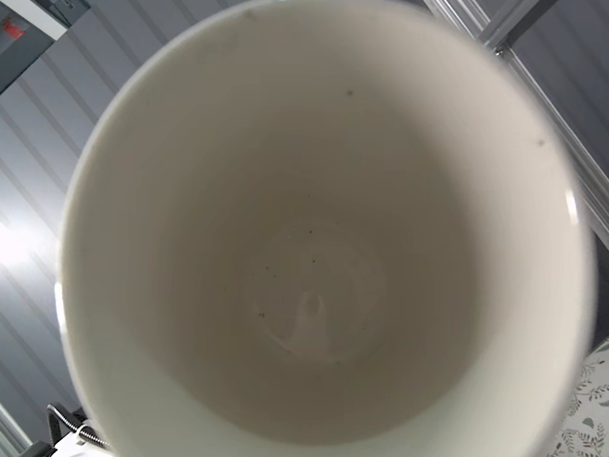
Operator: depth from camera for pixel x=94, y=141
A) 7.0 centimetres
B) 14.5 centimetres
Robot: A
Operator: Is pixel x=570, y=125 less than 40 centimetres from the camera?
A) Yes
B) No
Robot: B
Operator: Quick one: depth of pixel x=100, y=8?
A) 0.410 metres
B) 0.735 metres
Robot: B
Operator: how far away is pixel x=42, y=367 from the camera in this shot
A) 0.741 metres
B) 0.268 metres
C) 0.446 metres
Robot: A
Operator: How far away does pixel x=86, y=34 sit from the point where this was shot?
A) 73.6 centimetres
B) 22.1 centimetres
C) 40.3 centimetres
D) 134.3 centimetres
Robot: A
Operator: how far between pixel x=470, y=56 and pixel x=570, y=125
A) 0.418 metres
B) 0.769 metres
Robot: B
